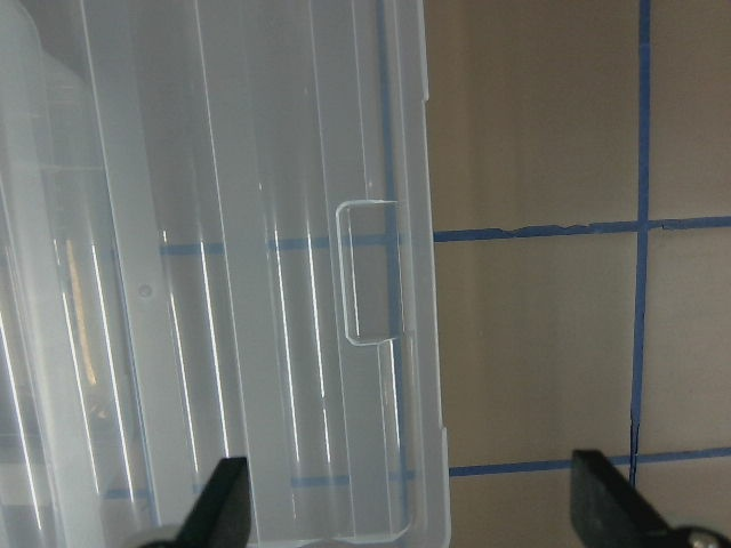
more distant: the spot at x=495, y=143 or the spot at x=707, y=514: spot at x=707, y=514
